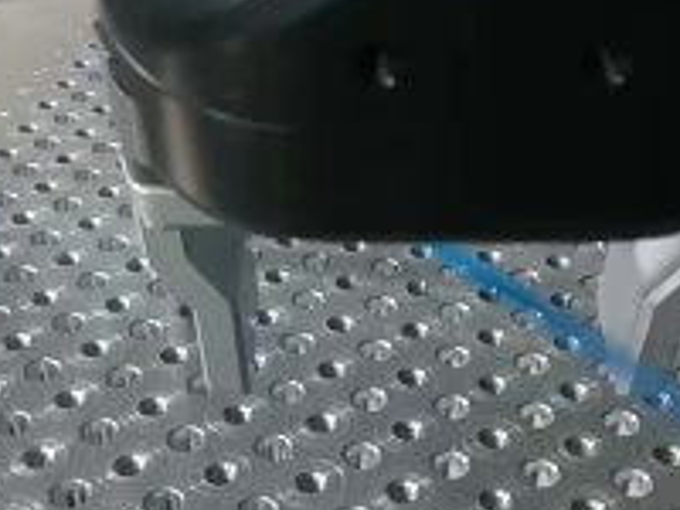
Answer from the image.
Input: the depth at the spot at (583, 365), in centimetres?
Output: 26.0cm
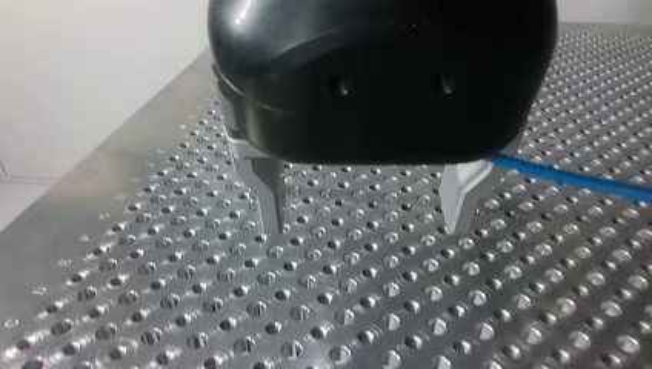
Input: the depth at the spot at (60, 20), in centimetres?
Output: 119.5cm
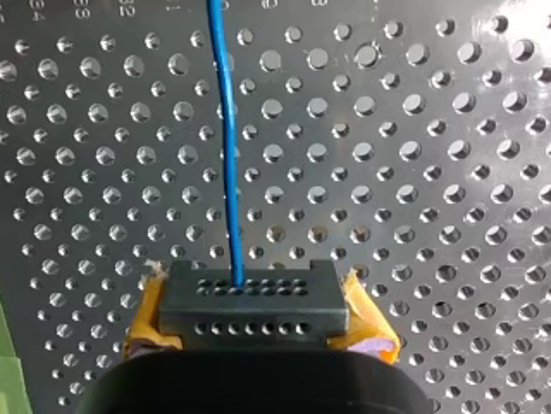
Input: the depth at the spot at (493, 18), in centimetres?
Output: 21.2cm
